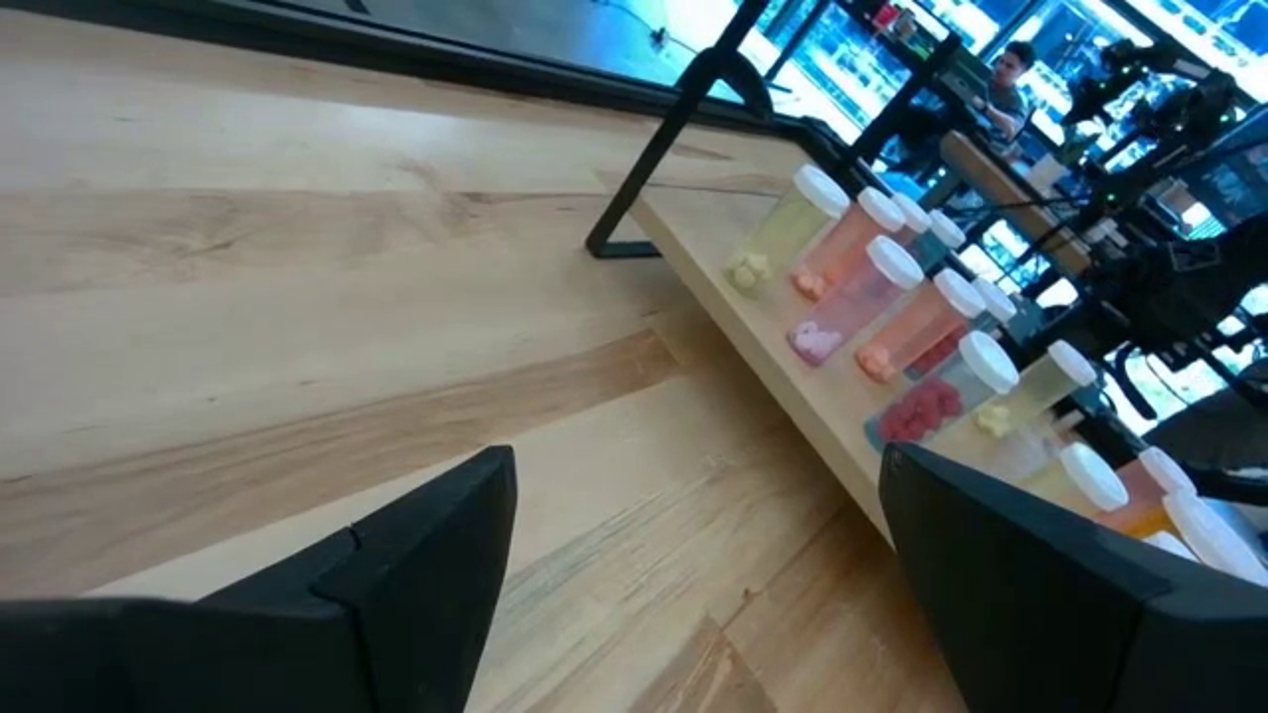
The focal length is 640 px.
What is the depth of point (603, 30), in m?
2.958
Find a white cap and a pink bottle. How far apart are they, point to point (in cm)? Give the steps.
White cap: at (983, 355), depth: about 25.2 cm
Pink bottle: at (886, 276), depth: about 26.8 cm
Offset in the image plane: about 4.7 cm
Depth offset = 26.8 - 25.2 = 1.6 cm
Total distance = sqrt(offset in the image plane^2 + depth offset^2) = sqrt(4.7^2 + 1.6^2) = 5.0 cm
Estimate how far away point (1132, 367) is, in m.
0.634
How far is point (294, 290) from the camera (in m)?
0.221
